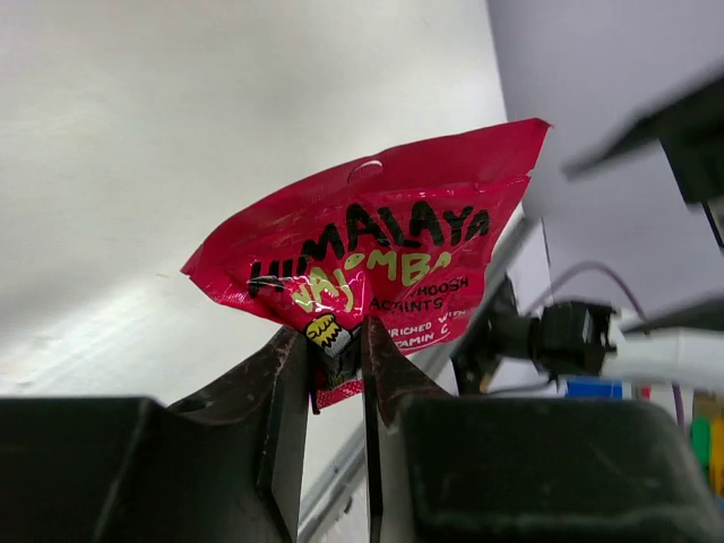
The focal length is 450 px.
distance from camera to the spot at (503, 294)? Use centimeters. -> 64.0 centimeters
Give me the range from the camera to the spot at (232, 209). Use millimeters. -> 278 millimeters
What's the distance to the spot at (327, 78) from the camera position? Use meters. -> 0.344 meters
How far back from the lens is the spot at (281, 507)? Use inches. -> 2.6 inches
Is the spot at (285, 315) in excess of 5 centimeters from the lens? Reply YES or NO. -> YES
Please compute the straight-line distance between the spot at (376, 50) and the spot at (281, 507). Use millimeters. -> 404 millimeters
